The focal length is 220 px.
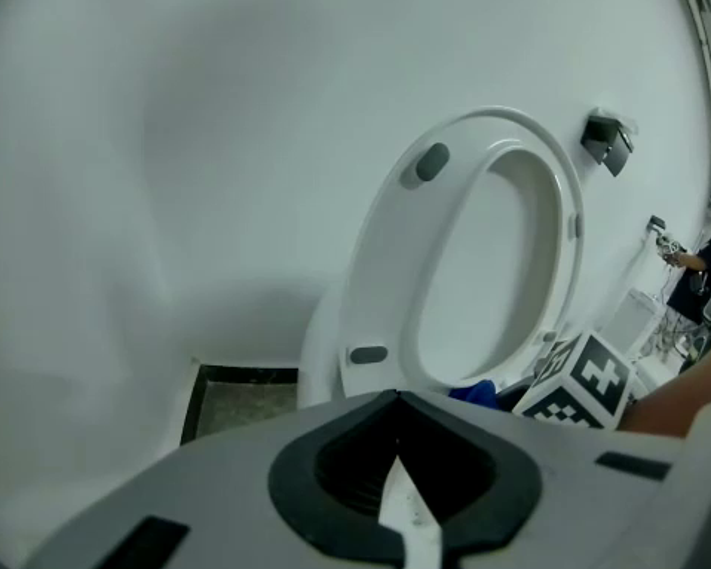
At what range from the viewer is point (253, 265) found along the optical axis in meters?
0.49

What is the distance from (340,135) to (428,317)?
360mm

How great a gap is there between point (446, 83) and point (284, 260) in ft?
1.65

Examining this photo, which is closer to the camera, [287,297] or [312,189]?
[312,189]

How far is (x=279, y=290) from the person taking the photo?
21.14 inches

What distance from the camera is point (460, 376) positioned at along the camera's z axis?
293 mm

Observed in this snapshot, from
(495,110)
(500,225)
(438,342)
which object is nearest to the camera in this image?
(495,110)

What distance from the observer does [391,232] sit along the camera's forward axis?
18.5 centimetres

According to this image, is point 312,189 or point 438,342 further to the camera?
point 312,189

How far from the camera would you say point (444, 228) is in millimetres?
195

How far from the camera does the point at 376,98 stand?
0.34 metres

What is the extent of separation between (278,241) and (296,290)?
129 millimetres

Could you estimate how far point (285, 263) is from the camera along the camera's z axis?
50.2 centimetres

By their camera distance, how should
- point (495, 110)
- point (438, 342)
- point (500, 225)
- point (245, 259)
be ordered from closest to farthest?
1. point (495, 110)
2. point (500, 225)
3. point (438, 342)
4. point (245, 259)

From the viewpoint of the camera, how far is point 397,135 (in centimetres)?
38.5

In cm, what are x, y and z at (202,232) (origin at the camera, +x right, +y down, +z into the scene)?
(-32.6, -10.7, 43.7)

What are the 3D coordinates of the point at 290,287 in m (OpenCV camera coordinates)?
(-0.156, 0.007, 0.537)

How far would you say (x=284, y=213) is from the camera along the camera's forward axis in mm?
442

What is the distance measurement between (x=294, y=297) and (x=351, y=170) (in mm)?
323

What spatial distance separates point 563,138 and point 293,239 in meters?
0.76

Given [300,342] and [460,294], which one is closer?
[460,294]

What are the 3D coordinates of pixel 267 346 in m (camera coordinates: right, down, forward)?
(-0.255, 0.178, 0.631)

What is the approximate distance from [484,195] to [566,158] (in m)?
0.14
